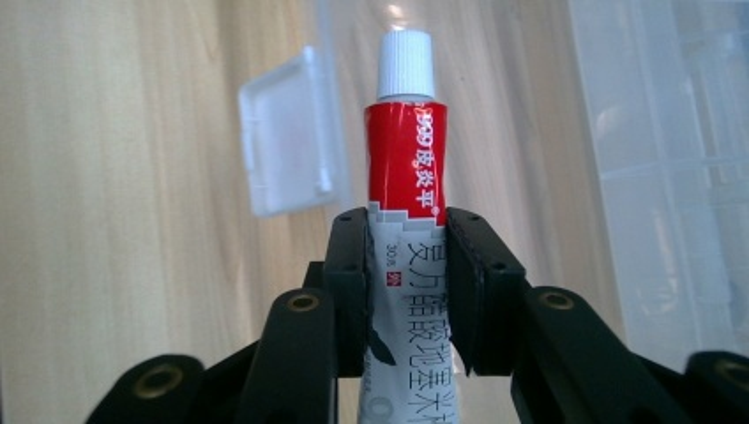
Prompt: Which of the tube or the ribbed white screw cap at 407,73 sits with a smaller gap to the image's lower border?
Response: the tube

Prompt: If objects were handed over in order from the top of the image to the bottom, which of the ribbed white screw cap at 407,73 or the tube would be handed over first?
Response: the ribbed white screw cap

